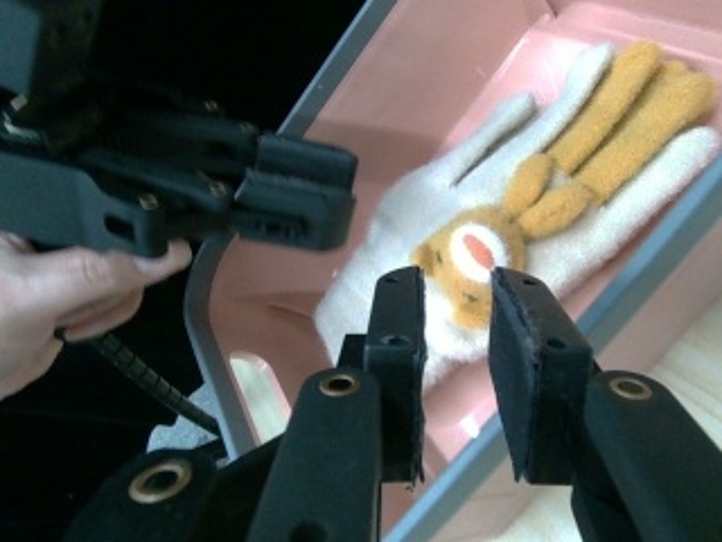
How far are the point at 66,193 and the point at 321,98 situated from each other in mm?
134

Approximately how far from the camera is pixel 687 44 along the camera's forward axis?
206 millimetres

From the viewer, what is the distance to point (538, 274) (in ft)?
0.623

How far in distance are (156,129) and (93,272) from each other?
0.061m

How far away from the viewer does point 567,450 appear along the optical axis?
0.235ft

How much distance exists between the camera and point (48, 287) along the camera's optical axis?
183 mm

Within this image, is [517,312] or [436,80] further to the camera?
[436,80]

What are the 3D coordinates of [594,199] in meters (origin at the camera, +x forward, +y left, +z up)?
(0.183, -0.091, 0.028)

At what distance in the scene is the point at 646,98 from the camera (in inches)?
7.43

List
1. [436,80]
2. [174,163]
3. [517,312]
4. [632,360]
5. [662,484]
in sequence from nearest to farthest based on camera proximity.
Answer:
1. [662,484]
2. [517,312]
3. [632,360]
4. [174,163]
5. [436,80]

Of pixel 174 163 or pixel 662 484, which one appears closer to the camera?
pixel 662 484

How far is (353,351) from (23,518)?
151.5cm

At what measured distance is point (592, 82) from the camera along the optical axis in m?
0.202

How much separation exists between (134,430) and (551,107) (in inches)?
51.71

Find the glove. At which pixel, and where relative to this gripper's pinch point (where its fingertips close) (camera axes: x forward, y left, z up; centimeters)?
(655,170), offset (6.4, -9.2, 4.5)

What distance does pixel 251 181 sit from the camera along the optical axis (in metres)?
0.171

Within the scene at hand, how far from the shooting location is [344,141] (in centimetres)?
27.0

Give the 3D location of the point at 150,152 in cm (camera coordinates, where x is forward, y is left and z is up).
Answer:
(20.5, 8.4, 4.8)
